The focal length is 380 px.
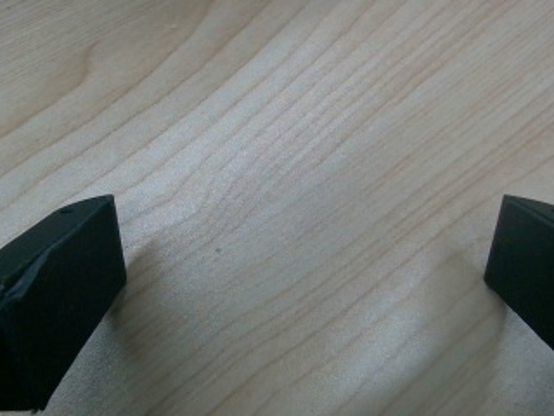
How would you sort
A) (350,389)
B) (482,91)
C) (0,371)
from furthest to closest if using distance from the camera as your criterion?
(482,91)
(350,389)
(0,371)

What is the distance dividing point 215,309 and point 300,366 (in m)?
0.03

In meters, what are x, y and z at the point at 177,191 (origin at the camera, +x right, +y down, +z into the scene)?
(-0.035, -0.006, 0.130)

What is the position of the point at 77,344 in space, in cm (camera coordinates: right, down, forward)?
(-4.2, 2.8, 7.7)

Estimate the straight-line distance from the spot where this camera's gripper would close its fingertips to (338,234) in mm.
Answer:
19

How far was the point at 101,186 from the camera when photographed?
13.0 centimetres

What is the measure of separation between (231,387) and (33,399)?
0.06m

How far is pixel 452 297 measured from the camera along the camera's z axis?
11.9cm

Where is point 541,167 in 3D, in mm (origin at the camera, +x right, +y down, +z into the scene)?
(96, -15, 136)

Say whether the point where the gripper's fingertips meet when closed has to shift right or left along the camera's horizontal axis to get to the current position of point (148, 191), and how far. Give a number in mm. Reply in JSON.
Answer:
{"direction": "left", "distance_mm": 54}

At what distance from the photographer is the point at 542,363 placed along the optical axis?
0.11 m

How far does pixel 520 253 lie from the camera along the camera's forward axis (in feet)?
0.28

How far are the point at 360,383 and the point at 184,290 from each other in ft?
0.20

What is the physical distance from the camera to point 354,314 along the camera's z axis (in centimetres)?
11.5

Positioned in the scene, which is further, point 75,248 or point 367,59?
point 367,59

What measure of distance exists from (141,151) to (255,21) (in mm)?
75

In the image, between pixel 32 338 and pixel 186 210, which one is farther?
pixel 186 210

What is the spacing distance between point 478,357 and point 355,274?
4.3 cm

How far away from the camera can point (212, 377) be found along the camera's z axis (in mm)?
108

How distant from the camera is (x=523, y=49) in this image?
0.16 meters

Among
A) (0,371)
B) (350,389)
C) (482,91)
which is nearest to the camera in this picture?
(0,371)

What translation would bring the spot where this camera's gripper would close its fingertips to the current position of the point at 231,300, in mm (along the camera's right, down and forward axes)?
(-23, 27, 5)

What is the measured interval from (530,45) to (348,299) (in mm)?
135

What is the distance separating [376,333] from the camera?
11.4 cm

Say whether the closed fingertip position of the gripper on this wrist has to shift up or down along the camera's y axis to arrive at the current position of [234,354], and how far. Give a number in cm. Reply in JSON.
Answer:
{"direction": "down", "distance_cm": 4.1}

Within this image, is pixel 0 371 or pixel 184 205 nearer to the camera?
pixel 0 371

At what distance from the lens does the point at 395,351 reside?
4.44 inches
